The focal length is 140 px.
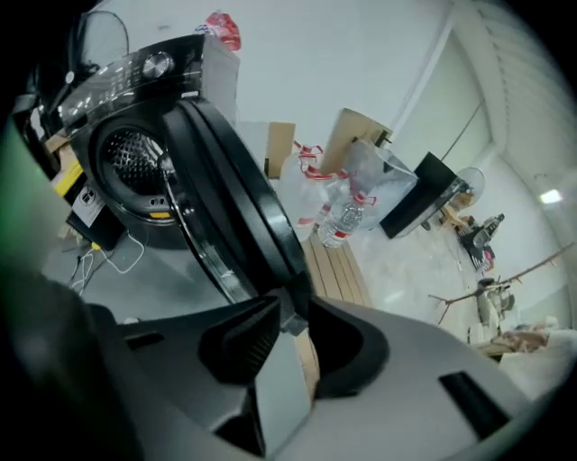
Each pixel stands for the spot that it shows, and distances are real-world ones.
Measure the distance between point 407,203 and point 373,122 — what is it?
0.904 m

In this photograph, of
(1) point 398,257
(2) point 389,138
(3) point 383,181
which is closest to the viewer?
(3) point 383,181

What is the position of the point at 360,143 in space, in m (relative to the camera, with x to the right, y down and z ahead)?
(0.596, -0.760, 1.018)

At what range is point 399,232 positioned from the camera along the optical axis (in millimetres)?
1394

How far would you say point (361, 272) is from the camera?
1083 millimetres

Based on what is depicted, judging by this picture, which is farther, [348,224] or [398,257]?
[398,257]

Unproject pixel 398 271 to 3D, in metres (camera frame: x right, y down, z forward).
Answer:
(1.154, 0.464, 1.242)

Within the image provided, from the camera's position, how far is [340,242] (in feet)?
3.416

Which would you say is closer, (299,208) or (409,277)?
(299,208)

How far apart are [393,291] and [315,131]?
164.2 cm

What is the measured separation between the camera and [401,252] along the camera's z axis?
1.423 metres

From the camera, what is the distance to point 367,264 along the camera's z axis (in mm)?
1205

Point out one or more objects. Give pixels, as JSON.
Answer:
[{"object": "door", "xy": [224, 180]}, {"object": "drum", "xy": [131, 162]}]

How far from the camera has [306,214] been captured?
0.765 m

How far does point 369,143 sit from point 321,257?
111.5 centimetres

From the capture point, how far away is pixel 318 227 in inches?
43.14

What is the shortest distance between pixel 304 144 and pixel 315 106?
325 mm

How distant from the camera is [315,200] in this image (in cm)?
68.9
